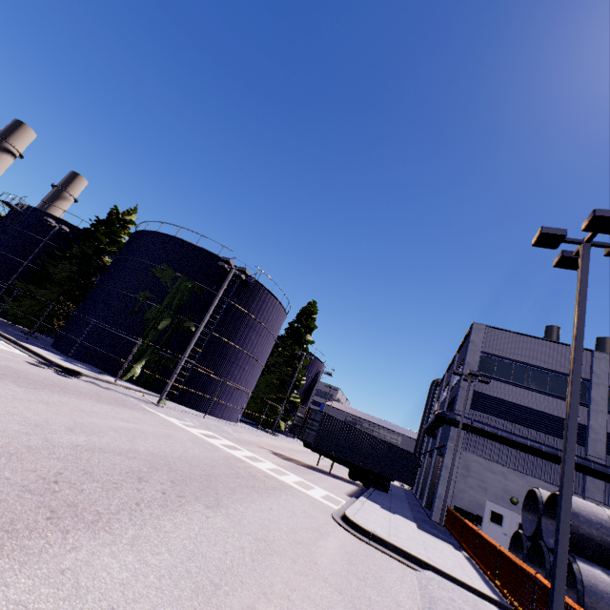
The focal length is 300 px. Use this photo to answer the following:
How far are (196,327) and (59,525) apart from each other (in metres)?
21.6

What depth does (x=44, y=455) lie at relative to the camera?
5.88 meters

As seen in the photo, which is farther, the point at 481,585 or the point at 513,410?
the point at 513,410

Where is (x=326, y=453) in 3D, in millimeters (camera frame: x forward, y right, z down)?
(22000, 1547, 10691)

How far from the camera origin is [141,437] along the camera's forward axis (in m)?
10.2

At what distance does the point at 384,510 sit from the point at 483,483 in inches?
400

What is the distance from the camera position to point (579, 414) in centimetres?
2119

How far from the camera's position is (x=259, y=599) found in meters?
4.37

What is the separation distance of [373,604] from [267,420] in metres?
32.9

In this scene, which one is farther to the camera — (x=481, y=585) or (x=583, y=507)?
(x=583, y=507)

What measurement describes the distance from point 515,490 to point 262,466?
1763 centimetres

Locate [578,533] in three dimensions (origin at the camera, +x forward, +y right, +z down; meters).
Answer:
(9.84, 8.81, 7.36)

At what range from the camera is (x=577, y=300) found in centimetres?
819

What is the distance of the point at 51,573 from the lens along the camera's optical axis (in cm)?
326

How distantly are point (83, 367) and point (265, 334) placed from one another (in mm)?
14823

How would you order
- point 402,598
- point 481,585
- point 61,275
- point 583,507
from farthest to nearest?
point 61,275 > point 583,507 > point 481,585 > point 402,598

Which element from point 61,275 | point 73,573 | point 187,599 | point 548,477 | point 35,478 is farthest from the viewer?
point 61,275

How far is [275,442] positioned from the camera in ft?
94.4

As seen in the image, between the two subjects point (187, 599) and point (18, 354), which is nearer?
point (187, 599)

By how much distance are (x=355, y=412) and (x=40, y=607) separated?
76402mm

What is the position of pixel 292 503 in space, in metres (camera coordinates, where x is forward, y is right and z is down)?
(10.12, -0.43, 6.60)

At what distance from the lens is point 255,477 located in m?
11.5

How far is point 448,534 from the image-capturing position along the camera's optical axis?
58.2 feet
